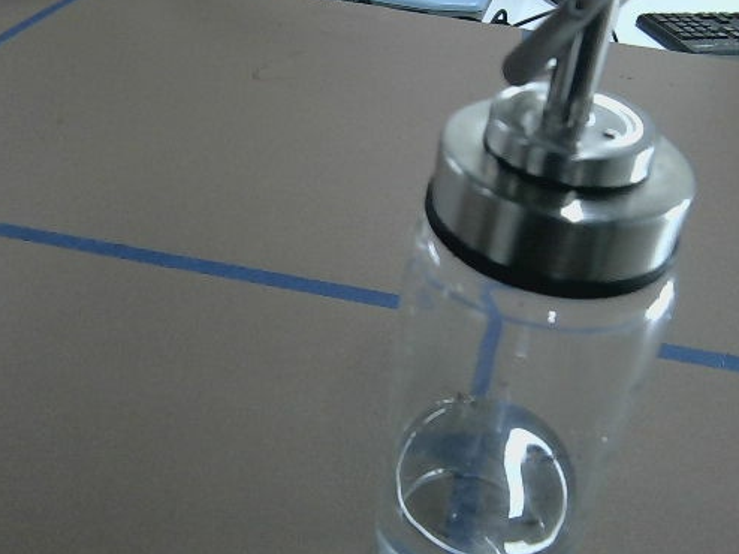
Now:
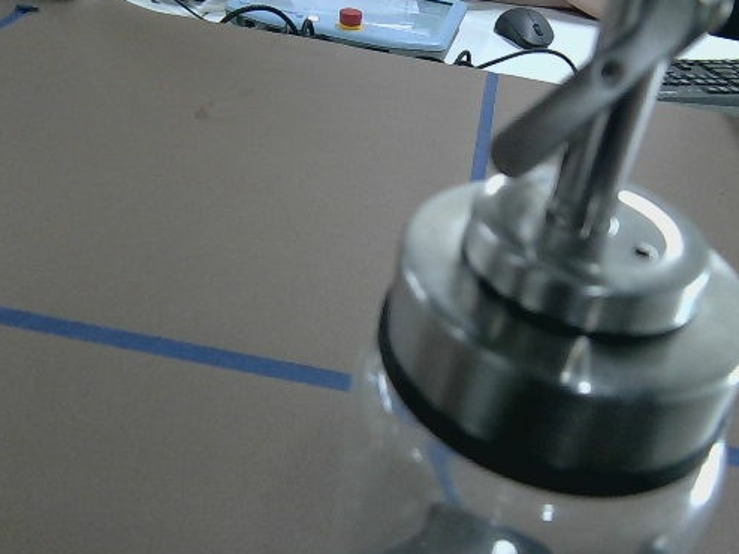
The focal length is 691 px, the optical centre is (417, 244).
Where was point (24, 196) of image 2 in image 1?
[109, 150]
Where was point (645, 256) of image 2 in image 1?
[611, 137]
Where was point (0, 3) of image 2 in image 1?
out of view
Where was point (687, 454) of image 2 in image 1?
[645, 271]
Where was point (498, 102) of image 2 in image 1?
hidden
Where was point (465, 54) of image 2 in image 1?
[502, 13]
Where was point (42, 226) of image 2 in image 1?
[127, 175]
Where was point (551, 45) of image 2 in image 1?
hidden
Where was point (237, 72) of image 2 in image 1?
[287, 36]
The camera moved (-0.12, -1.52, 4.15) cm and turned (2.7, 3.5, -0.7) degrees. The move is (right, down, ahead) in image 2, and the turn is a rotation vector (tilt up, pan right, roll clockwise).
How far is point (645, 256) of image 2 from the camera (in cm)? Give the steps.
Same point in image 1: (611, 137)
Lens distortion: small
Without the rotation = (611, 137) rotated by (-2.7, -3.5, 0.7) degrees = (566, 174)
Parallax in y = 174 - 256 = -82 px
Pixels from centre = 174 - 244 = -70 px
Depth = (focal length * move down - pixels from centre * move ahead) / parallax = (691 * (-1.52) - (-70) * 4.15) / (-82) = (-1050.32 - (-290.5)) / (-82) = -759.82 / (-82) = 9.3 cm
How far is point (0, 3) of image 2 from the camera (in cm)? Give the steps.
Same point in image 1: out of view, so can't triangulate
Depth by eye ≈ 59.1 cm
